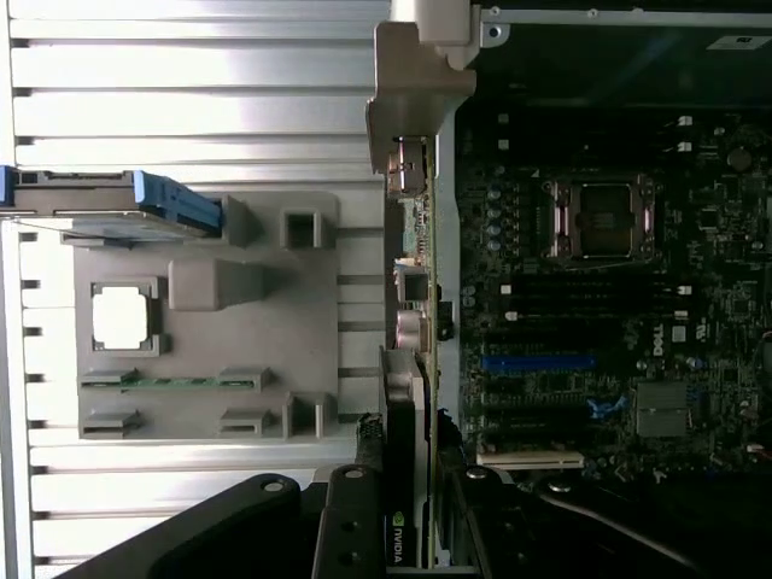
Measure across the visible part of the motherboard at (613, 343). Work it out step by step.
True span ~ 30.6 cm
Endpoints: (613, 111), (613, 478)
Span in the image = 478 - 111 = 367 px
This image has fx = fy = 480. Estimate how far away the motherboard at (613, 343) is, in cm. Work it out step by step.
Depth = focal length * true span / span in the image = 480 * 30.6 / 367 = 40.0 cm
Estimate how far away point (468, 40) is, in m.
0.234
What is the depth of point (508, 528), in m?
0.084
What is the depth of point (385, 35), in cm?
12.2
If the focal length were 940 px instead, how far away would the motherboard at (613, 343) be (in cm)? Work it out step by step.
Depth = focal length * true span / span in the image = 940 * 30.6 / 367 = 78.4 cm
